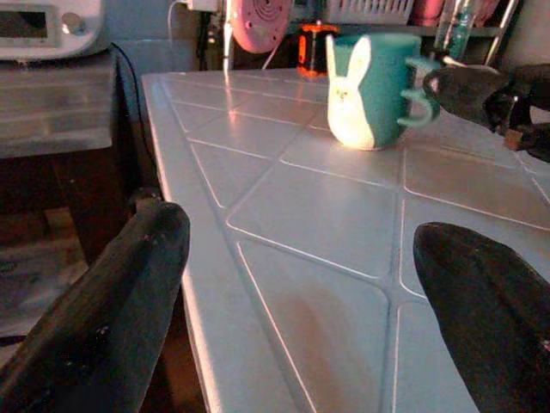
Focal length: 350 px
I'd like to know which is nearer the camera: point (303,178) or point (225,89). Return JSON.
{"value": "point (303,178)"}

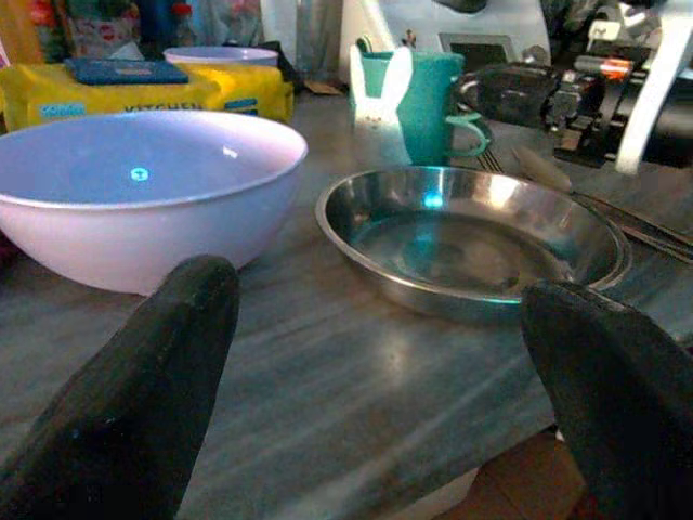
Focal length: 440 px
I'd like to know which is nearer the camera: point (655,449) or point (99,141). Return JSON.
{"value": "point (655,449)"}

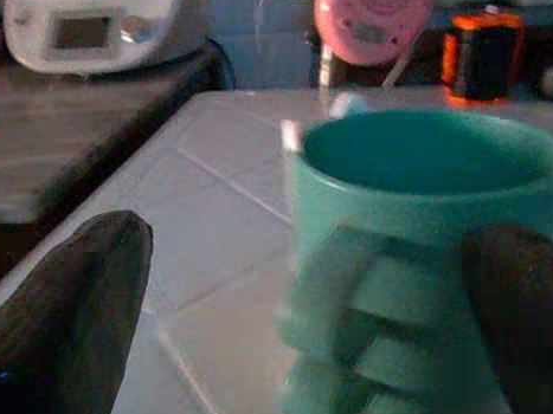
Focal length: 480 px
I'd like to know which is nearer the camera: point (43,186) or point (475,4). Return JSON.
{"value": "point (43,186)"}

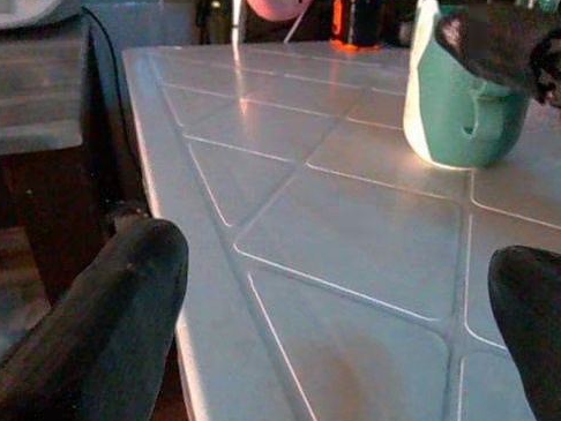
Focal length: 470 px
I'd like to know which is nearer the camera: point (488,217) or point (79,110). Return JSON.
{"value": "point (488,217)"}

